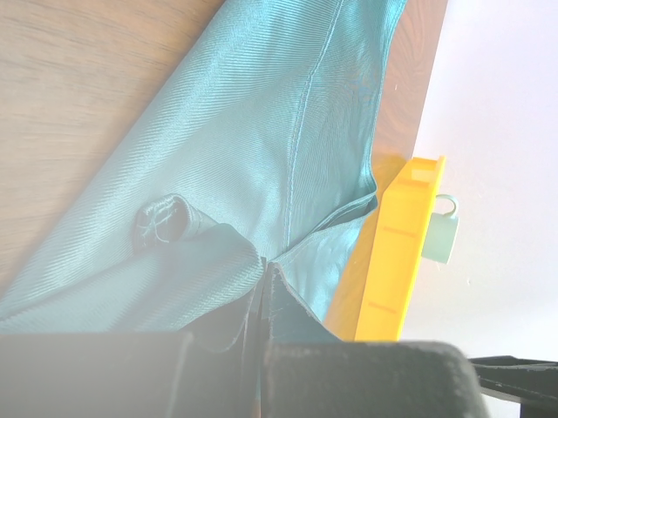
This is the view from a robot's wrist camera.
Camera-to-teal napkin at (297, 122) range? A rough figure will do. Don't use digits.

sixteen centimetres

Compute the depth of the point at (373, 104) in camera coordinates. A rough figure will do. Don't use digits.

twenty-seven centimetres

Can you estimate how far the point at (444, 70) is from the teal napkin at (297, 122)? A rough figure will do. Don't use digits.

sixty-seven centimetres

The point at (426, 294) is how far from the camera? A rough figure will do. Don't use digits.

seventy-seven centimetres

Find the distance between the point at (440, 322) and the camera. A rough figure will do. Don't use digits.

seventy-six centimetres

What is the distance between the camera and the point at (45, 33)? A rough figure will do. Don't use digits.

six centimetres

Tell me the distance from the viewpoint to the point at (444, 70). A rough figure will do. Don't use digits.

seventy centimetres

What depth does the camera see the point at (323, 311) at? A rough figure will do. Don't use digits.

twenty-six centimetres

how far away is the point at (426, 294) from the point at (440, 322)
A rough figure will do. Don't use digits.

seven centimetres

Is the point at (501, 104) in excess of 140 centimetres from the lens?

nope

